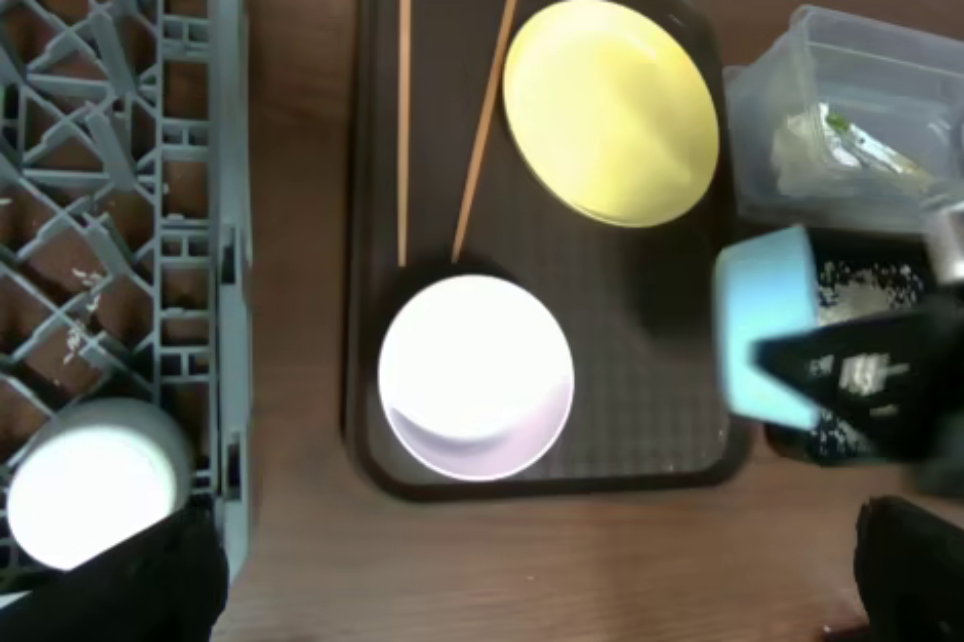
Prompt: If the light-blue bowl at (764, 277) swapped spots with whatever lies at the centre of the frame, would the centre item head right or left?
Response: Right.

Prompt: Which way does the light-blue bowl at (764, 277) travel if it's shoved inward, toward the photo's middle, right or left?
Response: Left.

